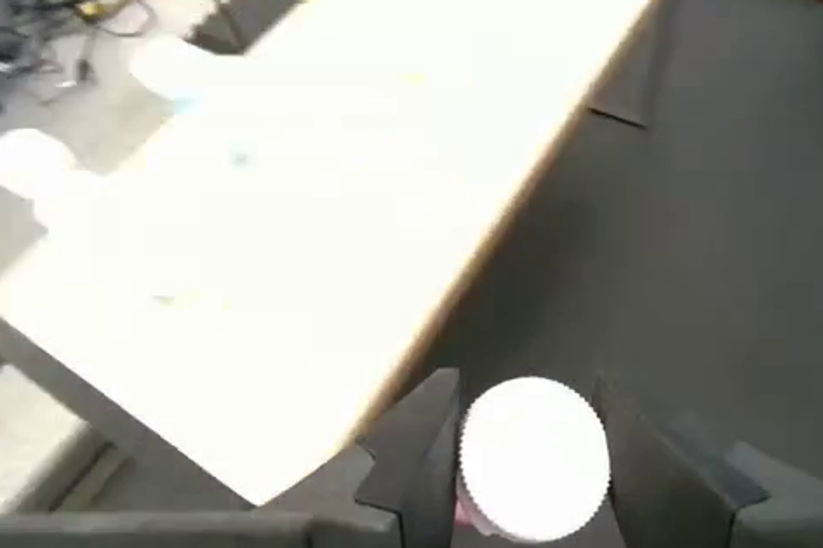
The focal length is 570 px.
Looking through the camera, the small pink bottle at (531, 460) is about 8cm away.
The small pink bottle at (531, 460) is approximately 2cm in width.
